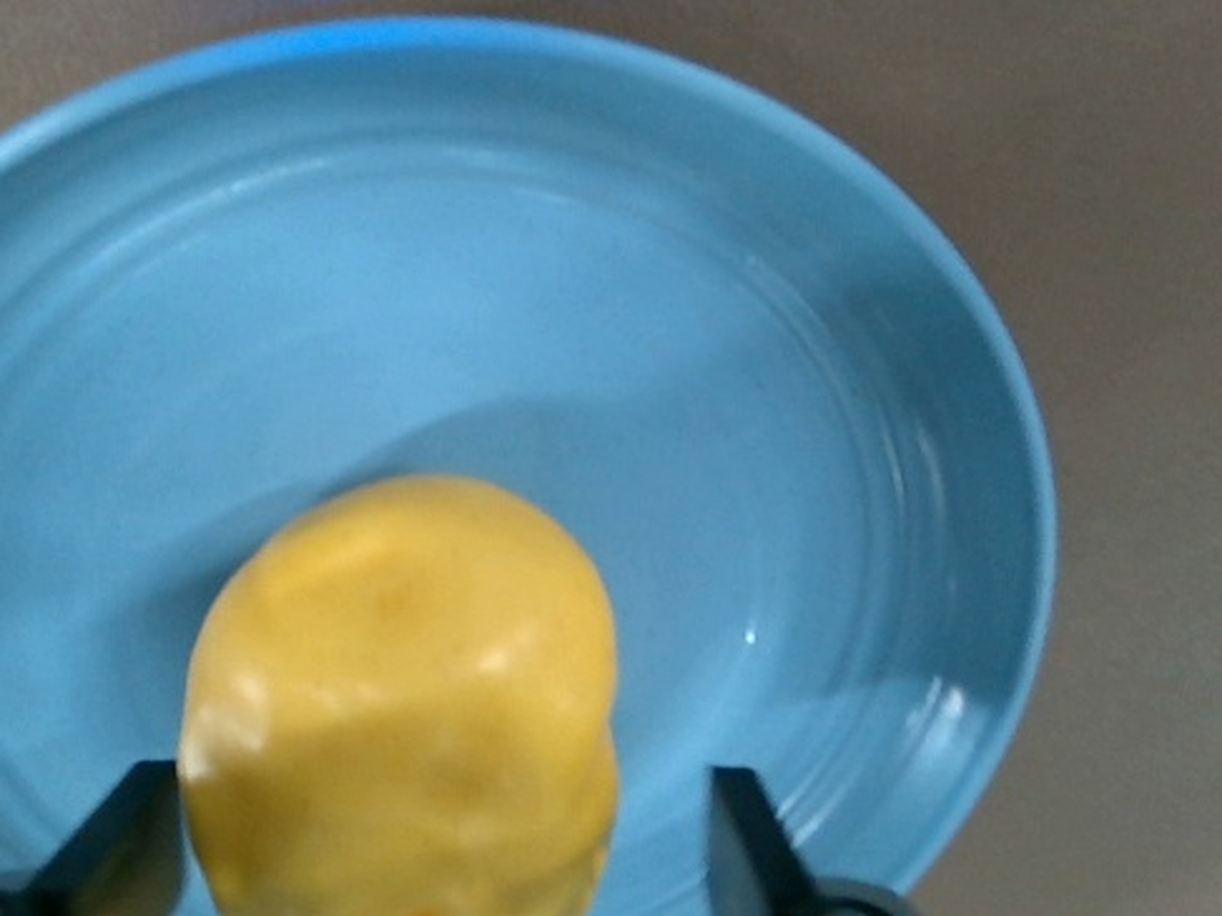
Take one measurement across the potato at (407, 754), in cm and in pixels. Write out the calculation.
Physical size ≈ 6.0 cm
Edges: (178, 759), (615, 751)
Size in pixels = √((615 − 178)² + (759 − 751)²) = 437 px
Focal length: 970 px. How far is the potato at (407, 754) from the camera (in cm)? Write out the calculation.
Distance from the camera = focal length × physical size / size in pixels = 970 × 6.0 / 437 = 13.3 cm
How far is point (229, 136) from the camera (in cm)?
12.9
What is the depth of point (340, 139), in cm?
13.1
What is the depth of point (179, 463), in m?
0.15
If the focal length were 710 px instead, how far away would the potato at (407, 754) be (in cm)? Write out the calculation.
Distance from the camera = focal length × physical size / size in pixels = 710 × 6.0 / 437 = 9.7 cm
